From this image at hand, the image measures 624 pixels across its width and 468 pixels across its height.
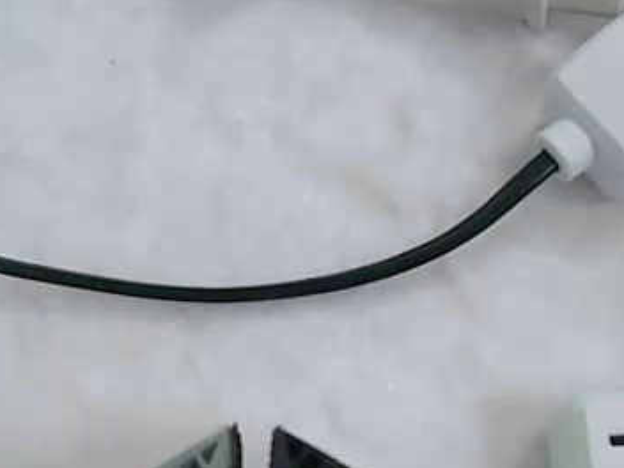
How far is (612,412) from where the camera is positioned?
0.140 m

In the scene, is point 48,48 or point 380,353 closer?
point 380,353

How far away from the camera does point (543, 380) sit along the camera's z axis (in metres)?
0.156

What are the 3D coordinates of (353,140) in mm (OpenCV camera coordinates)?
(9, -21, 181)

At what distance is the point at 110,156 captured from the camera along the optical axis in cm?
18.9

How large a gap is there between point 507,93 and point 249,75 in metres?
0.059

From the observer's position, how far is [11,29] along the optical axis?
20.7cm

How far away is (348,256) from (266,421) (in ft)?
0.128

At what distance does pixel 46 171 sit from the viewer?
0.190 meters

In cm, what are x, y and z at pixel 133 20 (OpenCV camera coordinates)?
(-4.4, -5.2, 20.2)

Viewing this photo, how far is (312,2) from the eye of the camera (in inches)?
7.69

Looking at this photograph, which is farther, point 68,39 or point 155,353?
point 68,39

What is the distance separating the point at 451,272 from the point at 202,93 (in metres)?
0.072

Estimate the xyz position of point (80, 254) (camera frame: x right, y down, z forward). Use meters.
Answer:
(-0.052, 0.005, 0.181)

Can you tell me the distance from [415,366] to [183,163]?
71mm

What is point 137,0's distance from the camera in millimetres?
204

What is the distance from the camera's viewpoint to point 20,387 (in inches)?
6.74

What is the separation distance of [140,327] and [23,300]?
2.9cm

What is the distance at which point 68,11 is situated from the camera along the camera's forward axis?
206 millimetres

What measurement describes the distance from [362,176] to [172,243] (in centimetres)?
4.5

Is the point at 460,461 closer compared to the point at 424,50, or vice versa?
the point at 460,461
